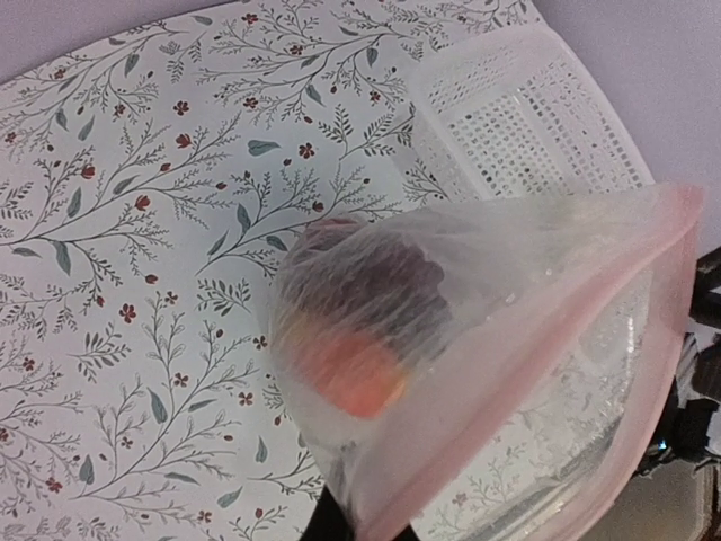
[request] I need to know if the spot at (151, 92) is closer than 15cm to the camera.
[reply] no
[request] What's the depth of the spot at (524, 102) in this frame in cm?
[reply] Estimated at 45.3cm.
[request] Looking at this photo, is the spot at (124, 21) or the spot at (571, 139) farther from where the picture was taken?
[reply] Farther: the spot at (571, 139)
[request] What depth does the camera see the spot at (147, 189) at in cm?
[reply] About 32.9cm from the camera.
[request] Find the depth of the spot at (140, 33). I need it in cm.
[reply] 34.4cm or so.
